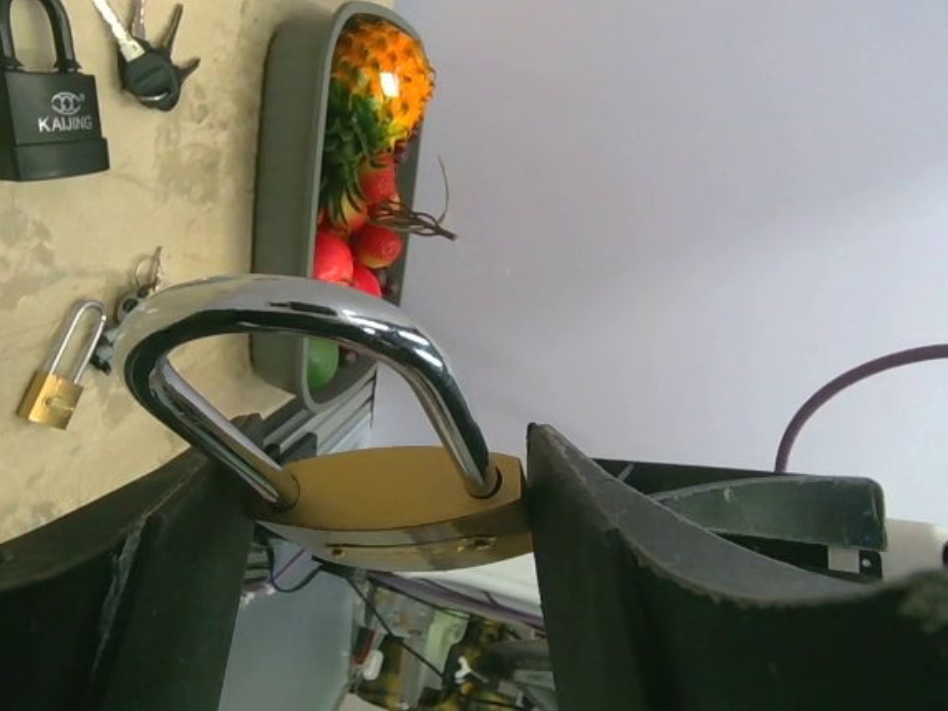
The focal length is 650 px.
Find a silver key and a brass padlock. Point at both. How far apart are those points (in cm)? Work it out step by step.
Silver key: pixel (131, 48), depth ≈ 35.6 cm
Brass padlock: pixel (50, 396), depth ≈ 34.5 cm
Difference in the image plane ≈ 19.6 cm
Depth difference = 35.6 - 34.5 = 1.1 cm
Total distance = sqrt(difference in the image plane^2 + depth difference^2) = sqrt(19.6^2 + 1.1^2) = 19.6 cm
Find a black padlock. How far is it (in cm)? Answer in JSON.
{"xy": [40, 115], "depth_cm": 28.9}
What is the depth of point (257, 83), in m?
0.496
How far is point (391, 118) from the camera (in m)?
0.539
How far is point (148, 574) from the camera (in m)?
0.078
